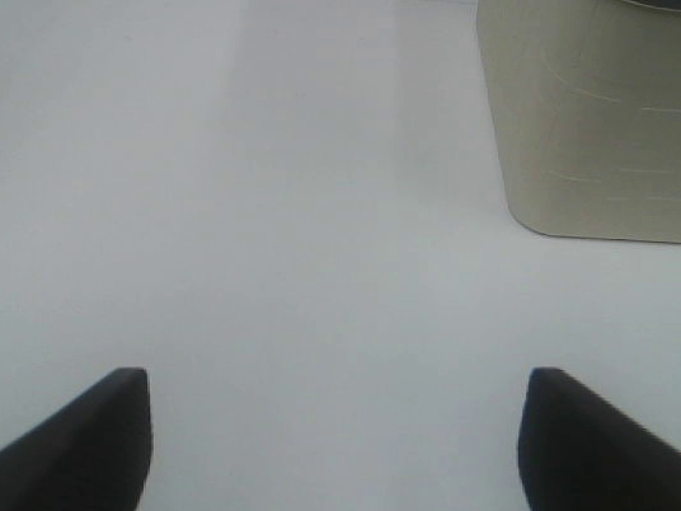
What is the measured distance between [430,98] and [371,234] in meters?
0.172

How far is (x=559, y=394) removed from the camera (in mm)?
106

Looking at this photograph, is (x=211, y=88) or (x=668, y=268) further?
(x=211, y=88)

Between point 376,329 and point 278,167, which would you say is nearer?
point 376,329

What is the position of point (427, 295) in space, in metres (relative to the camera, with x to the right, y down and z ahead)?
(0.059, 0.027, 0.429)

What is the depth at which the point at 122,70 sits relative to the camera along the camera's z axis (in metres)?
0.573

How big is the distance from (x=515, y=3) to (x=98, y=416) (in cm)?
45.0

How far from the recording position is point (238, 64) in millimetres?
586

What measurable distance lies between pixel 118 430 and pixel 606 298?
0.396 m

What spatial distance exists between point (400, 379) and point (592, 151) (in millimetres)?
186

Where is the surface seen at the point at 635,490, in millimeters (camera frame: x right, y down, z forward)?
(38, 30, 83)

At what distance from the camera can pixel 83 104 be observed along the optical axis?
21.24 inches

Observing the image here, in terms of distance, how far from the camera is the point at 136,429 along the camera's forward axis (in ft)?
0.362

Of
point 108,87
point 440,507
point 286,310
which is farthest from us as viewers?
point 108,87

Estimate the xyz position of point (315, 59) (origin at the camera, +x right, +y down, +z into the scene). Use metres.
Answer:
(-0.023, -0.184, 0.596)

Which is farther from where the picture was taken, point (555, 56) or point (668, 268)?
point (668, 268)

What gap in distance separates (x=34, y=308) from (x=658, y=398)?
1.281 feet

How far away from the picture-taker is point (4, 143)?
19.88 inches

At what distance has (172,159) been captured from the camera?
1.644 ft

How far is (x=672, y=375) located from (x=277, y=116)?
35.3 centimetres

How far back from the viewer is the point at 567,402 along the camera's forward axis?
0.103 m

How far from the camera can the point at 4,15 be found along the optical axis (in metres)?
0.619

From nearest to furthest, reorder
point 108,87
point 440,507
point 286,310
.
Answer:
point 440,507 < point 286,310 < point 108,87
